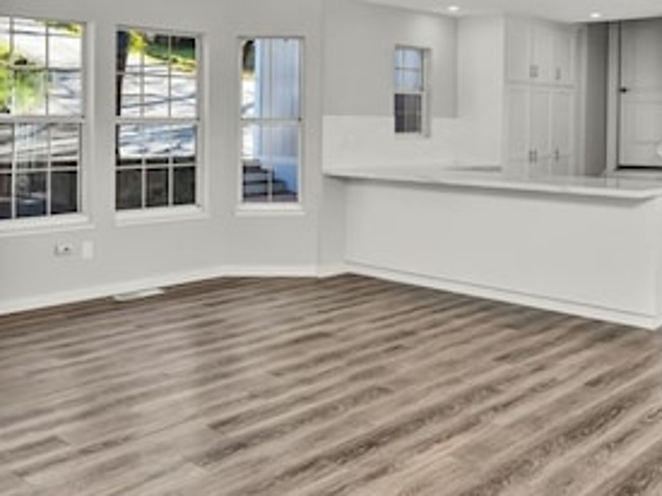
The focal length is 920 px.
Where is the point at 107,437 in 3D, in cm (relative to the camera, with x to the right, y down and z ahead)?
(-95, 80, 381)

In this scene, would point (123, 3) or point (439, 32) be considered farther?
point (439, 32)

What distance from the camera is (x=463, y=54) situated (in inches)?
371

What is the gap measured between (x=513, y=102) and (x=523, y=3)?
4.07 ft

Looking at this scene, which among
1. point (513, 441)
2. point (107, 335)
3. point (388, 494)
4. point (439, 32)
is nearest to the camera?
point (388, 494)

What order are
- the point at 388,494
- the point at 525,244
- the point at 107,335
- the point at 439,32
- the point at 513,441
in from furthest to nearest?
the point at 439,32
the point at 525,244
the point at 107,335
the point at 513,441
the point at 388,494

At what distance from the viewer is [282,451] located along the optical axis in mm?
3694

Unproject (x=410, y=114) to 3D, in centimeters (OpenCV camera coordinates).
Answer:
(75, -128, 903)

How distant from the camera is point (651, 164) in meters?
10.5

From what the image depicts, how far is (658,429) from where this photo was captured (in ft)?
13.3

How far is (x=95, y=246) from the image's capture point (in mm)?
6960

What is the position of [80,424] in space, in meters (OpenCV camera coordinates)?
(-1.11, 0.78, 3.96)

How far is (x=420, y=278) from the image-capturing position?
768cm

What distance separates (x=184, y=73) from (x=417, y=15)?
248 centimetres

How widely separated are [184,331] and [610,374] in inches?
103

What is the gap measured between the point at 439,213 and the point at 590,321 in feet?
5.33

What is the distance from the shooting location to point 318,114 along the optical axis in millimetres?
7987

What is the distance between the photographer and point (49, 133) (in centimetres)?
673

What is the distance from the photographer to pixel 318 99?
7.97 m

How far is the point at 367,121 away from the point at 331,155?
55cm

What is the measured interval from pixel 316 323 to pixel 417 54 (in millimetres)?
3863

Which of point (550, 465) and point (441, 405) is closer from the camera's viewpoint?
point (550, 465)

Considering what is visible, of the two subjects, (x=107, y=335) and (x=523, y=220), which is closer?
(x=107, y=335)
